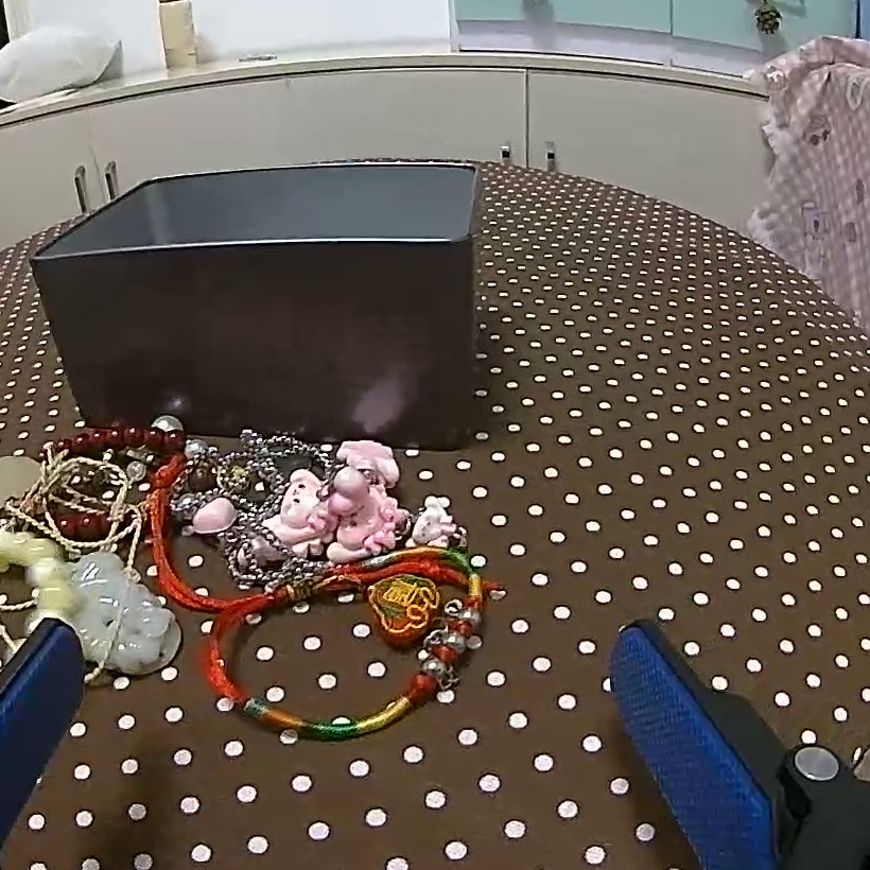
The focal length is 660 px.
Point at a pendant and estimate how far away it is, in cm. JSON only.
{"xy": [400, 602], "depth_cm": 14.7}
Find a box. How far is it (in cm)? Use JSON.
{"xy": [271, 299], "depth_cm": 18.6}
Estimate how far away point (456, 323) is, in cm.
18.0
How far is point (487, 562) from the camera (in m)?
0.17
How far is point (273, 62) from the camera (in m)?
0.96
